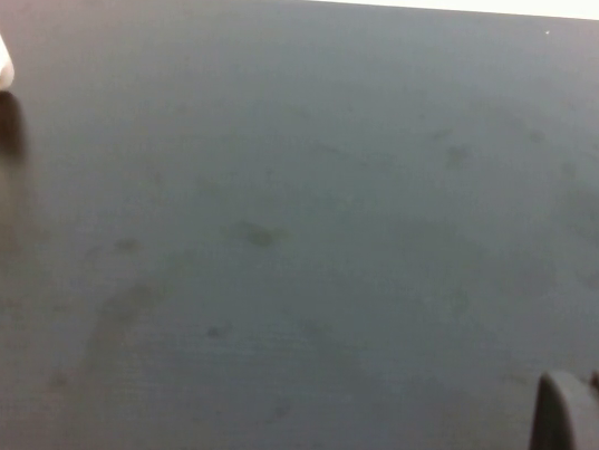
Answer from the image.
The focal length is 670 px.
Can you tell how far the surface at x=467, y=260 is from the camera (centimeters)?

About 36.8 cm.

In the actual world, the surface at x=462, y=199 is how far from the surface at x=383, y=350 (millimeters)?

About 134 mm.

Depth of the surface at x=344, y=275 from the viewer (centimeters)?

About 34.9 cm.

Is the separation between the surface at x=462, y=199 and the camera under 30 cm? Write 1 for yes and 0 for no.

0

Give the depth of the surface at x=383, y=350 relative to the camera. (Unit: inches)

About 12.4 in.

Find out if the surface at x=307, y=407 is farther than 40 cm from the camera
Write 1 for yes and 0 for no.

0

